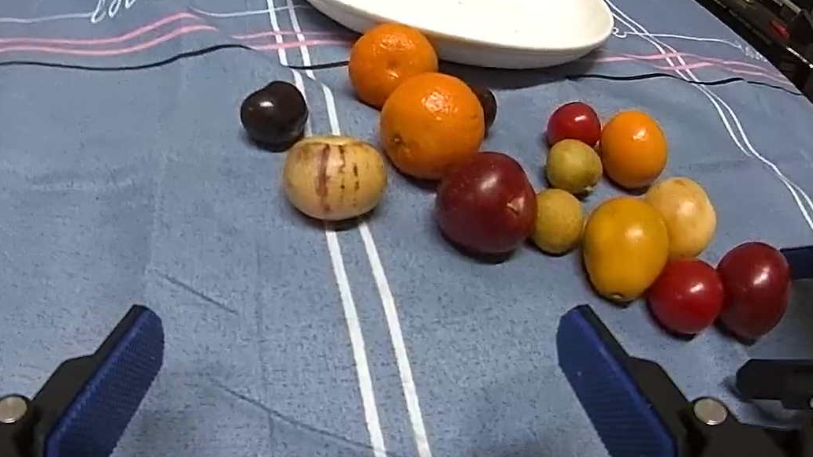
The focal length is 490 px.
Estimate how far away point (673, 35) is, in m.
0.373
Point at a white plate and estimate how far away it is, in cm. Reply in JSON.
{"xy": [495, 5], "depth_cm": 35.5}
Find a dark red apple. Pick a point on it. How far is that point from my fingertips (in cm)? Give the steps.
Where the fingertips would meet: pixel (357, 296), depth ≈ 13.1 cm
Dark red apple: pixel (486, 201), depth ≈ 16.7 cm
Ahead = object depth − fingertip depth = 16.7 − 13.1 = 3.6 cm
Right of the fingertips ≈ 4.6 cm
Down from the fingertips ≈ -2.4 cm
Straight-line distance = √(ahead² + right² + down²) = √(3.6² + 4.6² + (-2.4)²) = 6.3 cm
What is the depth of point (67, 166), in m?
0.192
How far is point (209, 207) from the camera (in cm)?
18.5
